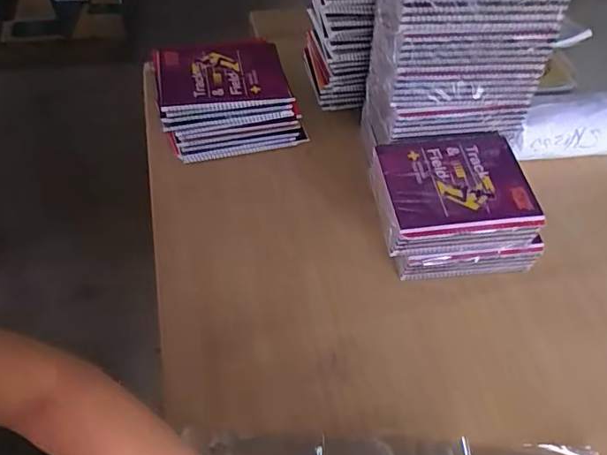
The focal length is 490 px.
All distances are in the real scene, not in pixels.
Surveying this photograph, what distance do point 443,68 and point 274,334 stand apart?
16.44 inches

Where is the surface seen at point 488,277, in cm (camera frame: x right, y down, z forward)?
(27.8, 7.6, 74.8)

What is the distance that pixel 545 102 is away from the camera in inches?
33.14

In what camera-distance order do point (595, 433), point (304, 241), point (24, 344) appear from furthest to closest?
point (304, 241), point (595, 433), point (24, 344)

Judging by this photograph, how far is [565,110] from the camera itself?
84.6cm

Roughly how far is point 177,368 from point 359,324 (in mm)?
249

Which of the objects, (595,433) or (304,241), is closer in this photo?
(595,433)

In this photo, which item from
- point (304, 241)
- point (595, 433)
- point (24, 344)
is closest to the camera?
point (24, 344)

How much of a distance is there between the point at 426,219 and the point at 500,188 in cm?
12.8

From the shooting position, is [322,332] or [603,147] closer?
[322,332]

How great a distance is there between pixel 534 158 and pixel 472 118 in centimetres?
21.0

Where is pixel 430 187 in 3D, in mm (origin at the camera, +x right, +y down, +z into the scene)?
(175, -55, 682)

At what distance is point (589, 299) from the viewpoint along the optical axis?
67.8 cm

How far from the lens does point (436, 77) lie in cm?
65.9

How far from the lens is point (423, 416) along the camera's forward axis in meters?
0.602

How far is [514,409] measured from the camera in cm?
61.4

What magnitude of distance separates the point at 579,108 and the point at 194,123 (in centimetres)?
65.1

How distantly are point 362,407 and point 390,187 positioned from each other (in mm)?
295

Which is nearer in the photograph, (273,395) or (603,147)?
(273,395)

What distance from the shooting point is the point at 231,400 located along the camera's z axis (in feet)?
2.057

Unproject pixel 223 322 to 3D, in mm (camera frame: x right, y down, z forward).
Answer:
(-111, 132, 683)

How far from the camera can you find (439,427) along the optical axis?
59.7 centimetres

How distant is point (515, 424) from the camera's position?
60.5 centimetres
